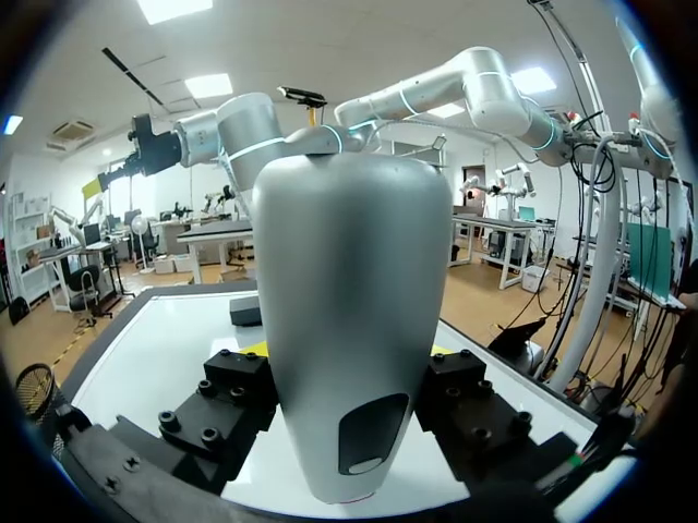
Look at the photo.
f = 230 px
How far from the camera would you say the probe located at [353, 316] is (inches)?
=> 2.3 inches
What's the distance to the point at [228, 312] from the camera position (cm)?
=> 38.6 centimeters
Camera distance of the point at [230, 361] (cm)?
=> 7.4 centimeters
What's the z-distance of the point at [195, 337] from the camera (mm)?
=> 291 millimeters
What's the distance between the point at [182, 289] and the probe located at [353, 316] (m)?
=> 0.599 meters
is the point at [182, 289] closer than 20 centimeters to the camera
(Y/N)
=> N
